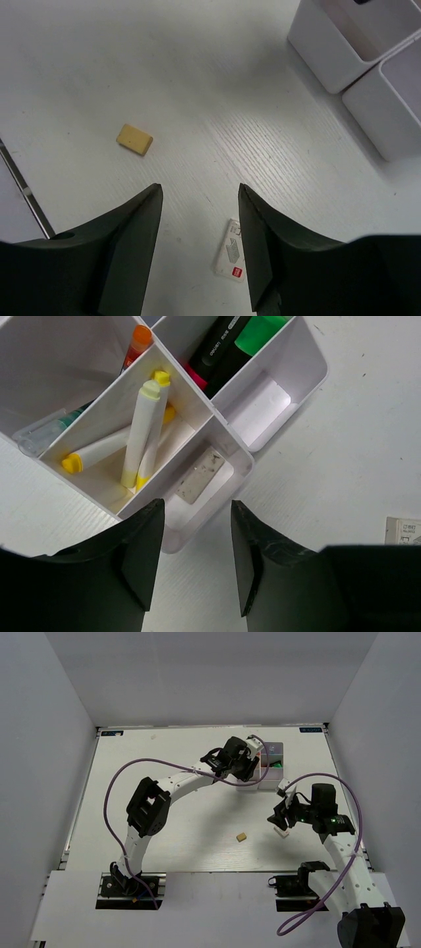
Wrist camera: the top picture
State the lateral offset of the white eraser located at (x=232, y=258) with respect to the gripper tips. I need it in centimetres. Approximately 2.7 cm right.
